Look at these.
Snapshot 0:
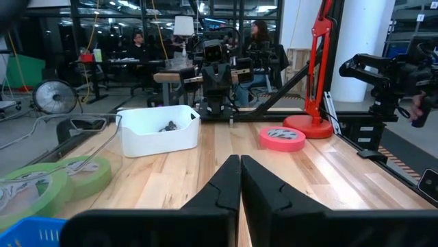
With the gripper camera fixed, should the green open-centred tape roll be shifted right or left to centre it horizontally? right
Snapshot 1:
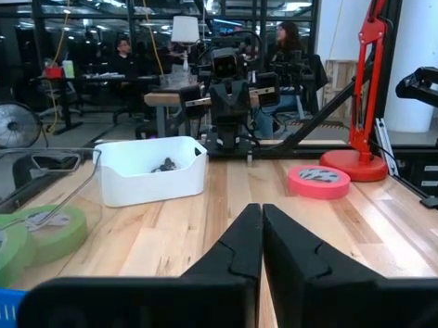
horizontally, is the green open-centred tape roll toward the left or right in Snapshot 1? left
